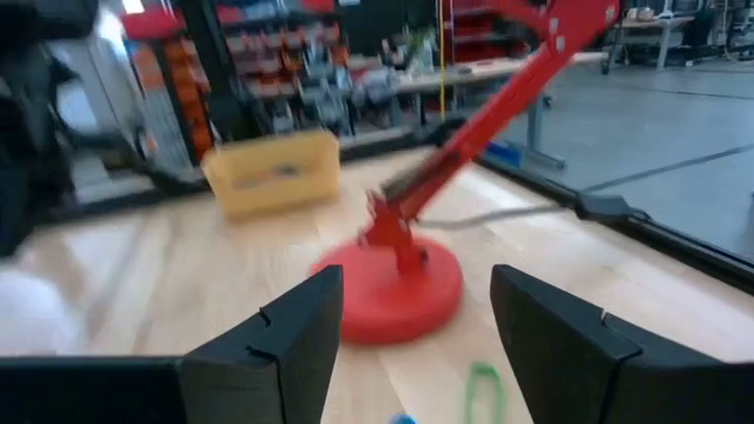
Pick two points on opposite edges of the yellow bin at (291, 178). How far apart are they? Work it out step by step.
Real span ≈ 18.6 cm
Edges: (211, 185), (338, 158)
Span in the image = √((338 − 211)² + (185 − 158)²) = 130 px
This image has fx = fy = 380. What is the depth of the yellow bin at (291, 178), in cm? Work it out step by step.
Distance = focal length × real span / span in the image = 380 × 18.6 / 130 = 54.4 cm
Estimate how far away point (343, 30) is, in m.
2.109
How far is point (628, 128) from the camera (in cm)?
336.9
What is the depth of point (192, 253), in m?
0.491
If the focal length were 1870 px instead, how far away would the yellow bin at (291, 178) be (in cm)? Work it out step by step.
Distance = focal length × real span / span in the image = 1870 × 18.6 / 130 = 267.6 cm
